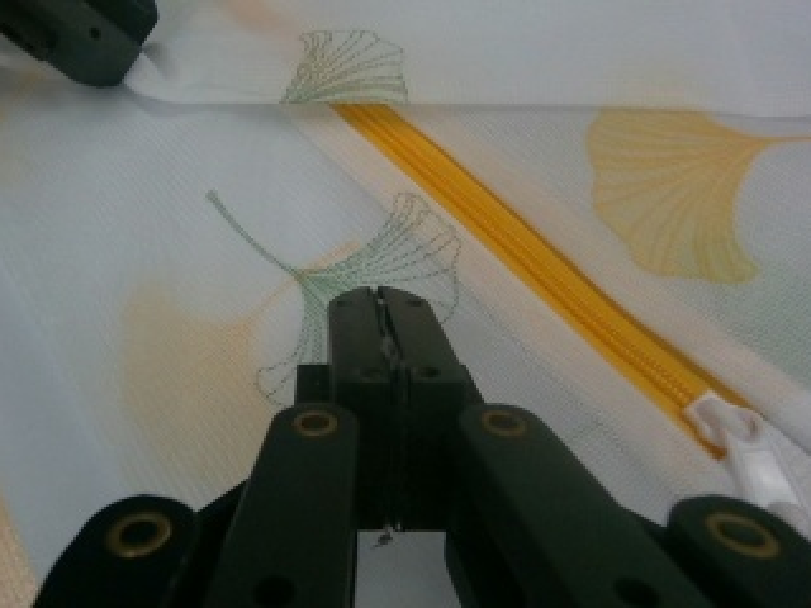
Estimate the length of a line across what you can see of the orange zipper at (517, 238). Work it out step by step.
Actual size ~ 9.7 cm
Opposite edges: (368, 104), (696, 399)
Size in pixels = sqrt((696 - 368)**2 + (399 - 104)**2) = 441 px
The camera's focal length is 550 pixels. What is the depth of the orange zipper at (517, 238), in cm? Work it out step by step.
Depth = focal length * actual size / size in pixels = 550 * 9.7 / 441 = 12.1 cm
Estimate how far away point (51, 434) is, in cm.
12.0
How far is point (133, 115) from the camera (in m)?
0.152
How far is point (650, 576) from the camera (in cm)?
4.4
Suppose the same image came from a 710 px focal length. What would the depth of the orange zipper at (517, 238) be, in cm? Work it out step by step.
Depth = focal length * actual size / size in pixels = 710 * 9.7 / 441 = 15.6 cm
